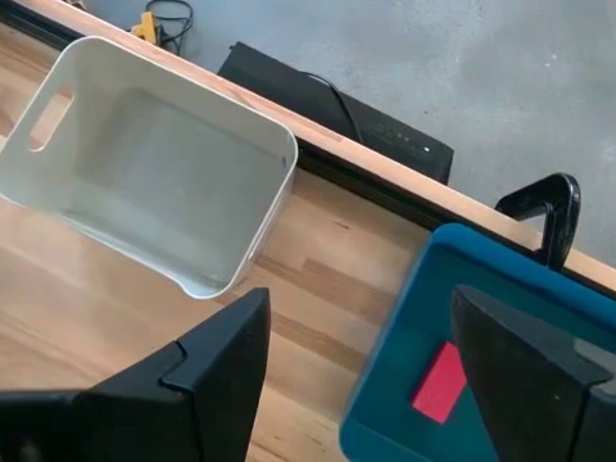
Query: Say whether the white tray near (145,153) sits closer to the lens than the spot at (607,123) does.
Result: Yes
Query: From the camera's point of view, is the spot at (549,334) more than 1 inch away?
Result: Yes
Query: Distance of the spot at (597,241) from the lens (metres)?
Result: 1.216 metres
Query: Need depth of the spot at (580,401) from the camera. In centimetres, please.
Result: 5.8 centimetres
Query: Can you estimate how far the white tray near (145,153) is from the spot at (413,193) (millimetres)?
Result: 246 millimetres
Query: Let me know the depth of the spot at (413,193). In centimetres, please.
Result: 36.2 centimetres
